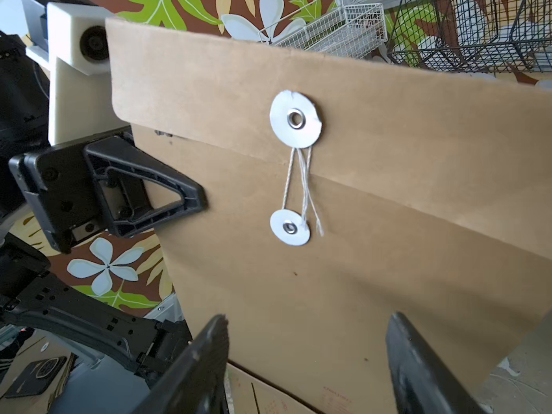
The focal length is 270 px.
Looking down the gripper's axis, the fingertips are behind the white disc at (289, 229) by 0.05 meters.
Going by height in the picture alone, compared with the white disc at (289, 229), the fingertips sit lower.
